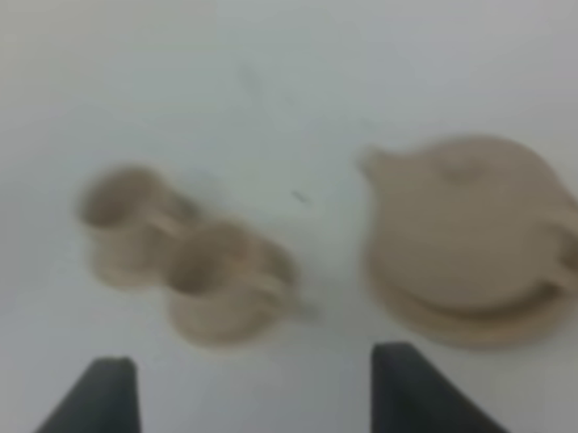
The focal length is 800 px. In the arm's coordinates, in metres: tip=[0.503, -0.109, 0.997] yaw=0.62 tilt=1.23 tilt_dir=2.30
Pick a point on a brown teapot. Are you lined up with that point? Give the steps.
Brown teapot: pixel (468, 221)
Where the gripper would land if it went straight down: below the image
Gap right in the image ≈ 0.069 m
Gap up in the image ≈ 0.172 m
Image right, in the arm's axes = (cos(yaw), sin(yaw)) = (cos(0.62), sin(0.62)) = (0.814, 0.581)
Image up, in the arm's axes = (-sin(yaw), cos(yaw)) = (-0.581, 0.814)
Move = gap right * image right + gap up * image up = 0.069 * (0.814, 0.581) + 0.172 * (-0.581, 0.814) = (-0.044, 0.180) m
Goal = tip + move = (0.503, -0.109) + (-0.044, 0.180) = (0.459, 0.071) m
Distance to move = sqrt((-0.044)^2 + 0.180^2) = 0.185 m
Lined up (within 0.02 m)? 0.185 >= 0.02, so no
